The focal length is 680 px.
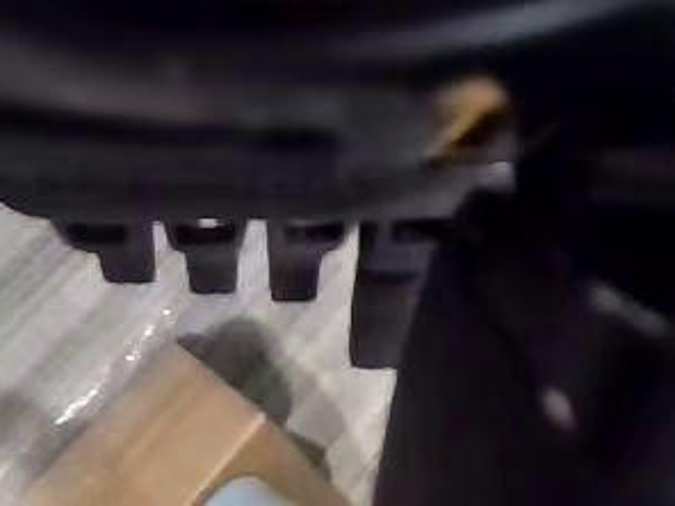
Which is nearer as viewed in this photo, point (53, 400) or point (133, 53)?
point (133, 53)

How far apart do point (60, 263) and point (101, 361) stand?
0.134 metres

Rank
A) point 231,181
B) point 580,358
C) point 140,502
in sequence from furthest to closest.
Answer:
point 140,502, point 231,181, point 580,358

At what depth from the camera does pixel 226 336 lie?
2.451 ft

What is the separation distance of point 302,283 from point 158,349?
2.098ft

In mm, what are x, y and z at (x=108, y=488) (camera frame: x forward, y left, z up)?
(648, 231, -239)

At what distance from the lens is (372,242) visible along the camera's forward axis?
4.41 inches

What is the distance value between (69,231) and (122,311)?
72.0 cm

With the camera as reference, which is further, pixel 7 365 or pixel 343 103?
pixel 7 365

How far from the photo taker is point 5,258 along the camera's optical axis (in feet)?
2.222

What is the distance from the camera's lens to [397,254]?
0.112 meters

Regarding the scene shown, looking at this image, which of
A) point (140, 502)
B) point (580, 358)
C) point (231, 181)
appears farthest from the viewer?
point (140, 502)

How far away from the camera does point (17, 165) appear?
2.44 inches

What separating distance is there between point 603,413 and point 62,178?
0.175ft

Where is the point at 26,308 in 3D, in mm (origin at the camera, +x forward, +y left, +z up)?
(708, 340, -60)

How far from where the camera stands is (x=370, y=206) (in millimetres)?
75

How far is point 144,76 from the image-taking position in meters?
0.050

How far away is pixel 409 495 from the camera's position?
60 millimetres

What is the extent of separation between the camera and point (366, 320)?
131 mm

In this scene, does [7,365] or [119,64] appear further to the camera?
[7,365]

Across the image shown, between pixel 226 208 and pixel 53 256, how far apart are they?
697 millimetres

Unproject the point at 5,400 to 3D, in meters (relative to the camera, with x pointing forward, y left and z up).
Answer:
(0.725, 0.377, -0.166)

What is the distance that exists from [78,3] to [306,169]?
25 millimetres
